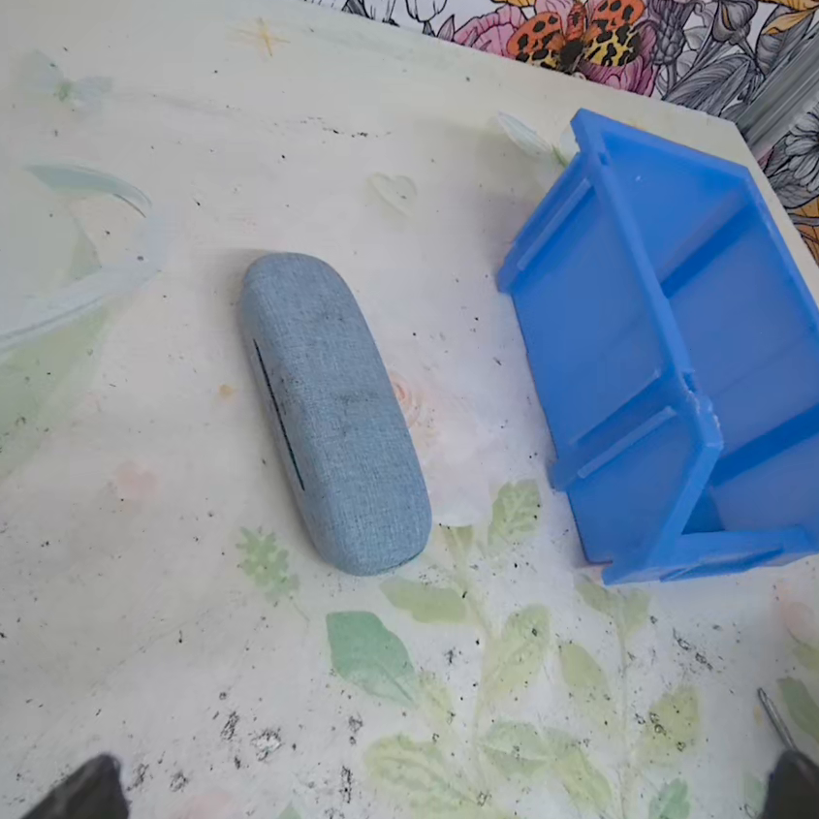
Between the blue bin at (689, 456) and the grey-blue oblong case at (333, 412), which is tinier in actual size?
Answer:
grey-blue oblong case
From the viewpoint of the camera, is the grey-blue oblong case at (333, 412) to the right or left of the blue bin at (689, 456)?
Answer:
left
